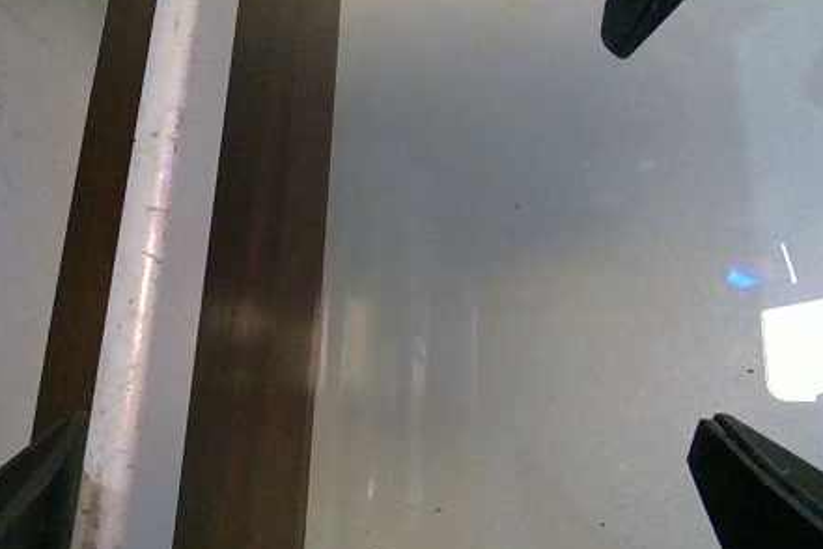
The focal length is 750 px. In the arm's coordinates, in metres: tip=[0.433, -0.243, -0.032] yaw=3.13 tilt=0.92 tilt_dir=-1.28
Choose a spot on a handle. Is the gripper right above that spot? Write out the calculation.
Handle: at (163, 297)
Going straight down, the gripper lands at: (511, 507)
Error right in the image ≈ -0.023 m
Error up in the image ≈ 0.017 m
Image right, in the arm's axes = (cos(yaw), sin(yaw)) = (cos(3.13), sin(3.13)) = (-1.000, 0.012)
Image up, in the arm's axes = (-sin(yaw), cos(yaw)) = (-0.012, -1.000)
Move = error right × image right + error up × image up = -0.023 × (-1.000, 0.012) + 0.017 × (-0.012, -1.000) = (0.023, -0.017) m
New position = tip + move = (0.433, -0.243) + (0.023, -0.017) = (0.456, -0.260) m
Length of the move = √(0.023² + (-0.017)²) = 0.029 m
Lined up (within 0.02 m)? 0.029 ≥ 0.02, so no
